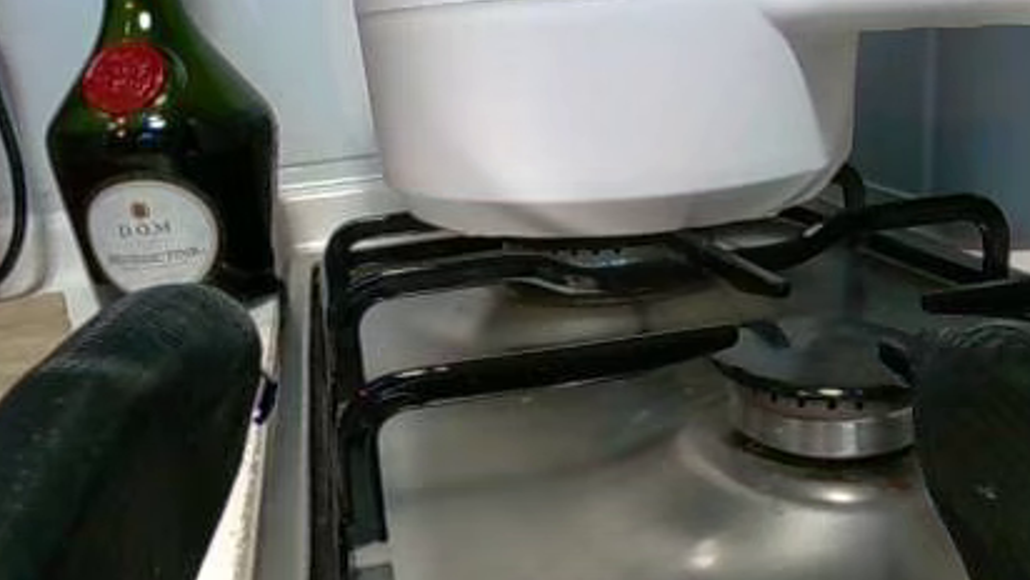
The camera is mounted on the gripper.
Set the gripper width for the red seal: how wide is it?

~0.035 m.

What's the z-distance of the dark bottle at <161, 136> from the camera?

~0.428 m.

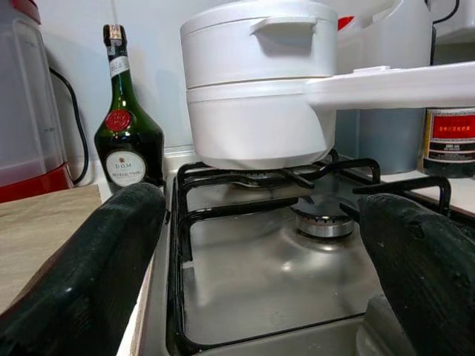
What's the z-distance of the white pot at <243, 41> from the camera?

~0.297 m.

